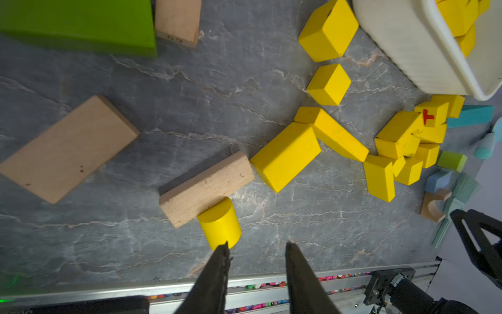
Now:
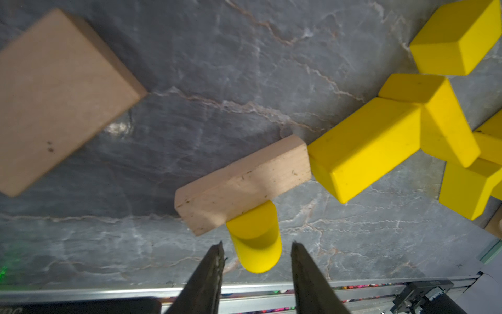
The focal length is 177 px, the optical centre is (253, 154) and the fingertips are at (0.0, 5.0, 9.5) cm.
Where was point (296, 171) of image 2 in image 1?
[243, 174]
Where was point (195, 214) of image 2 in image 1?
[174, 210]
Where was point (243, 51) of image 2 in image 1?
[199, 103]
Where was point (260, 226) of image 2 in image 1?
[221, 218]
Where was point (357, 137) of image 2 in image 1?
[278, 147]
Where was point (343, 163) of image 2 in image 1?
[269, 164]
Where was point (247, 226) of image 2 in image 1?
[212, 218]
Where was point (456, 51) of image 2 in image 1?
[326, 93]
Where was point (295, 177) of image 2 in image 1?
[243, 178]
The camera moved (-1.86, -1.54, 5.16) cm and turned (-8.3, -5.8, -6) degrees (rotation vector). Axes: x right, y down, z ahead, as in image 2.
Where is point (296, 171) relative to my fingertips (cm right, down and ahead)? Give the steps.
In image 1: (243, 174)
Lens distortion: small
Corrected for the turn = (243, 174) rotated by (8.3, 5.8, 6) degrees = (260, 148)
Shift in x = 260 - 296 = -36 px
Pixels from centre = 260 - 253 = 7 px
Depth = (focal length * move right - pixels from centre * move ahead) / shift = (177 * (-1.86) - 7 * 5.16) / (-36) = (-329.22 - 36.12) / (-36) = -365.34 / (-36) = 10.1 cm
Right of the camera = (x - centre x) * depth / focal length = (296 - 253) * 10.1 / 177 = 2.5 cm
Down from the camera = (y - centre y) * depth / focal length = (171 - 154) * 10.1 / 177 = 1.0 cm
Offset = (right, down, depth) - fingertips = (2.5, 1.0, 10.1) - (0.0, 5.0, 9.5) = (2.5, -4.0, 0.6) cm
Would the fingertips close on that exact spot? no
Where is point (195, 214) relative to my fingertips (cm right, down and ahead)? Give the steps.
In image 1: (174, 210)
Lens distortion: small
Corrected for the turn = (174, 210) rotated by (8.3, 5.8, 6) degrees = (193, 174)
Shift in y = 174 - 214 = -40 px
Pixels from centre = 174 - 154 = 20 px
Depth = (focal length * move down - pixels from centre * move ahead) / shift = (177 * (-1.54) - 20 * 5.16) / (-40) = (-272.58 - 103.2) / (-40) = -375.78 / (-40) = 9.4 cm
Right of the camera ≈ -3.0 cm
Down from the camera ≈ 3.0 cm
Offset = (right, down, depth) - fingertips = (-3.0, 3.0, 9.4) - (0.0, 5.0, 9.5) = (-3.0, -2.0, -0.1) cm
Would the fingertips close on that exact spot? no
